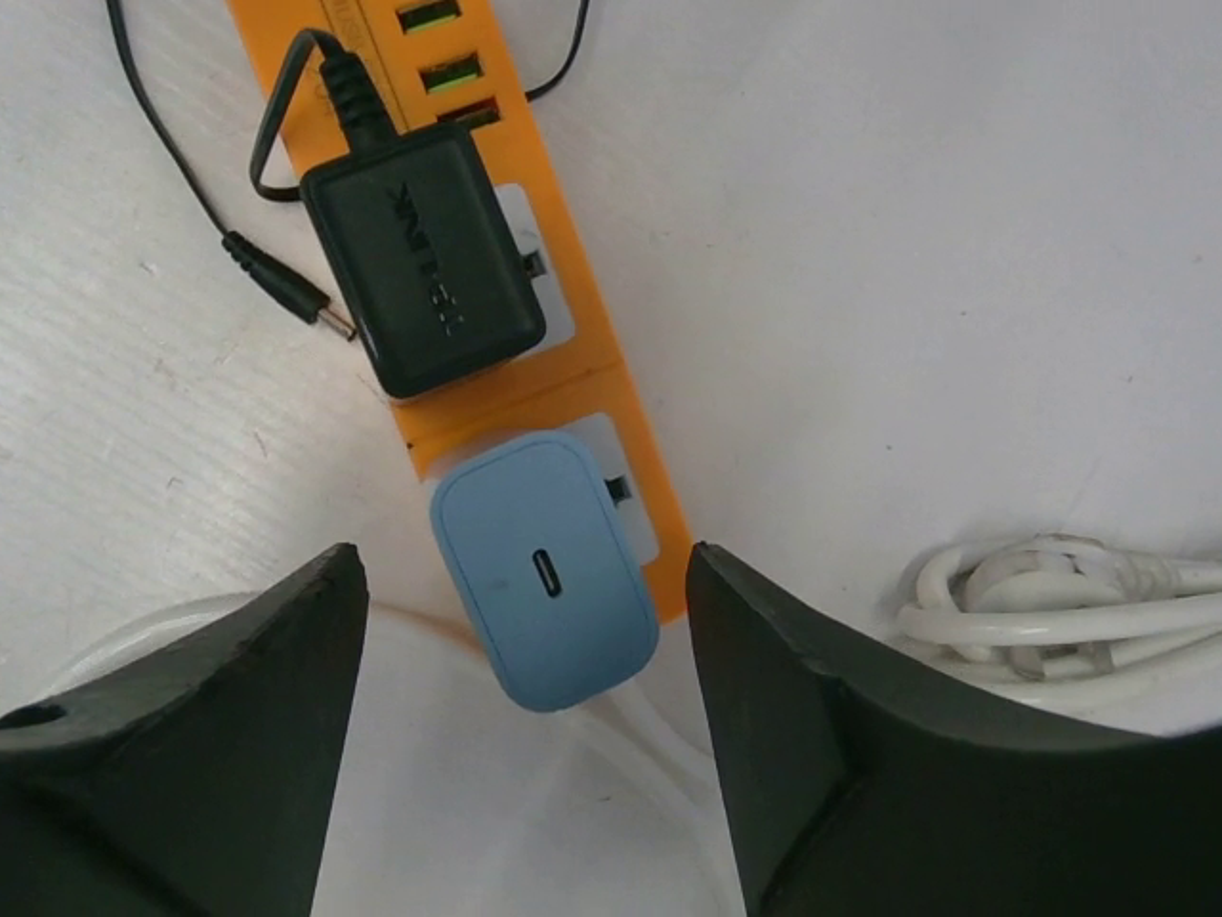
### Is the breadth of the light blue charger plug seen at (541, 562) smaller than 10 millimetres? Answer in JSON.
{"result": false}

### Measure longest side of the light blue charger plug seen at (541, 562). Answer in millimetres. Answer in JSON.
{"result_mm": 40}

